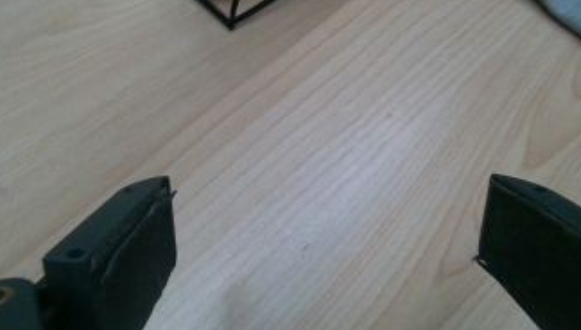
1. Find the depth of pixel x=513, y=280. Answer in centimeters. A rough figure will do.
9 centimeters
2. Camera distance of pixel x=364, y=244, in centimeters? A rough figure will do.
17 centimeters
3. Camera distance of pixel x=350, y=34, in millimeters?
220 millimeters
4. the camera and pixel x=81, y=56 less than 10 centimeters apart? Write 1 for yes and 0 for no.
0
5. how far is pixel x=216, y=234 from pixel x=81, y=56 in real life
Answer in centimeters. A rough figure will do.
13 centimeters
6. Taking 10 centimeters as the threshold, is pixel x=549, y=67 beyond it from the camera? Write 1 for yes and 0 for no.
1
